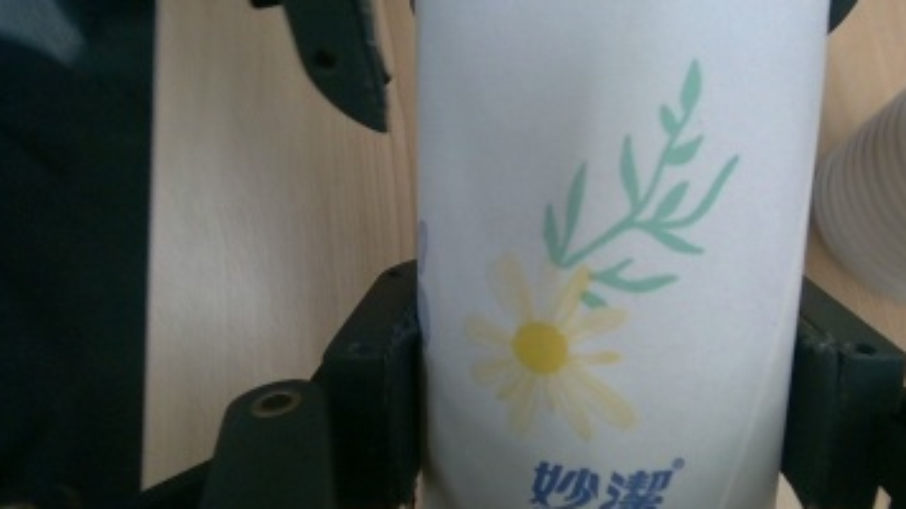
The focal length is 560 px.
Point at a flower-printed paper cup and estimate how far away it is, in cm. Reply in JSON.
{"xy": [622, 75], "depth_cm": 5.6}
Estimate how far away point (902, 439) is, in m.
0.067
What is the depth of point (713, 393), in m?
0.066
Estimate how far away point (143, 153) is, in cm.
27.2
